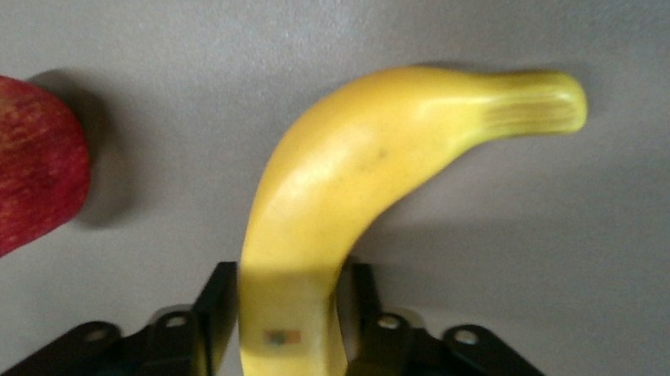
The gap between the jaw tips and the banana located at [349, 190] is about 72 millimetres.
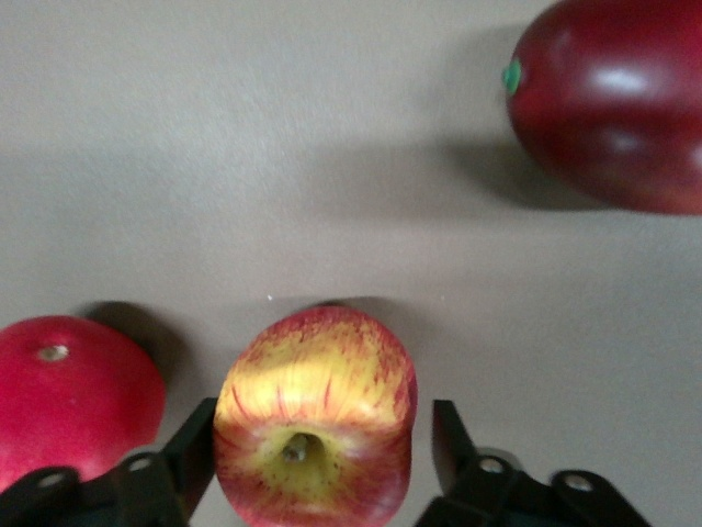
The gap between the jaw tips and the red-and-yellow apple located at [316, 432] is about 42 millimetres.
